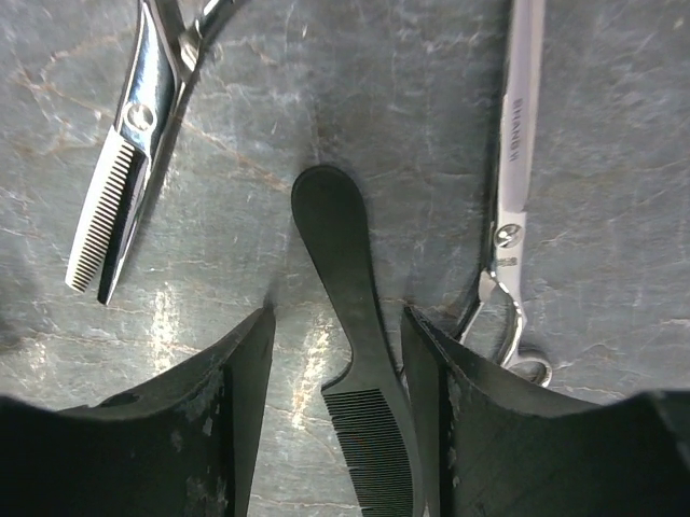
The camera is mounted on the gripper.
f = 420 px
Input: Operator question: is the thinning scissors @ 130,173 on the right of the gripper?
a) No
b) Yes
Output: a
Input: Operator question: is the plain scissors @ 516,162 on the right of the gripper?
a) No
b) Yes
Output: b
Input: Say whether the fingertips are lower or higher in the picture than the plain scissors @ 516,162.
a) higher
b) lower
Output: b
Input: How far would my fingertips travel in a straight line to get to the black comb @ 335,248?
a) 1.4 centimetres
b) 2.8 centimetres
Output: b
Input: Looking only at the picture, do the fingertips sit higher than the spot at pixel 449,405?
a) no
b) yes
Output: b
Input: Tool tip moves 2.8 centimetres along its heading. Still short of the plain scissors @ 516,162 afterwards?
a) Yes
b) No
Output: b
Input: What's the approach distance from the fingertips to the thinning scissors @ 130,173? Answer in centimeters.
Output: 1.5 centimetres
